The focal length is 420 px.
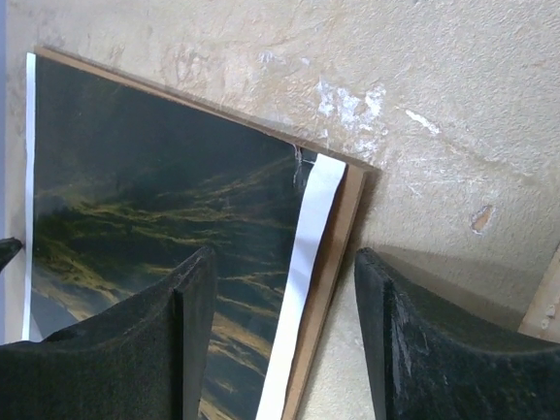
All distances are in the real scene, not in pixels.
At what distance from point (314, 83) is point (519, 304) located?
101 millimetres

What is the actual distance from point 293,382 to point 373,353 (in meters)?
0.072

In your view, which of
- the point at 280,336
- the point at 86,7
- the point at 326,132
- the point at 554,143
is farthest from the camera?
the point at 86,7

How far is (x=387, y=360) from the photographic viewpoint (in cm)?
9.8

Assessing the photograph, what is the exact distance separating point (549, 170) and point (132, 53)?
8.55 inches

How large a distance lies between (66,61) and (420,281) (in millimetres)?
281

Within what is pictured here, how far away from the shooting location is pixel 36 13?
0.325 meters

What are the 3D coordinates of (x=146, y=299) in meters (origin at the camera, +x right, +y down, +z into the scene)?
(-0.031, 0.021, 0.097)

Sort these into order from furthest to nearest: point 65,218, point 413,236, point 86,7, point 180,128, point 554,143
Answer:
1. point 65,218
2. point 86,7
3. point 180,128
4. point 413,236
5. point 554,143

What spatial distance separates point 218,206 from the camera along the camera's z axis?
0.655 feet

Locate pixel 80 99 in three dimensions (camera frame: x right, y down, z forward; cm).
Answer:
(-13.4, -7.4, 28.5)

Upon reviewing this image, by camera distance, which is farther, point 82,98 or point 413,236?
point 82,98

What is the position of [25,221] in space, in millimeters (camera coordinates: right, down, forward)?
(-228, 11, 381)

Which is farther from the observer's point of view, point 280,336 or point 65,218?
point 65,218

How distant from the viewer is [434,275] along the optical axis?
13.4 cm

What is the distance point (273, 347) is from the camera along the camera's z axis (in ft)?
0.607

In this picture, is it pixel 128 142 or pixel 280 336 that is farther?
pixel 128 142

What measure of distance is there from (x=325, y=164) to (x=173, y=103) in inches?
3.97

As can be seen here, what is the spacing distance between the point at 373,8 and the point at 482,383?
4.98 inches

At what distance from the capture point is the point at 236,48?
18.5 cm

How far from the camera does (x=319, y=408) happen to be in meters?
0.172

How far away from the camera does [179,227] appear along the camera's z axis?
223 mm

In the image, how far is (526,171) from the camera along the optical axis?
0.114 metres
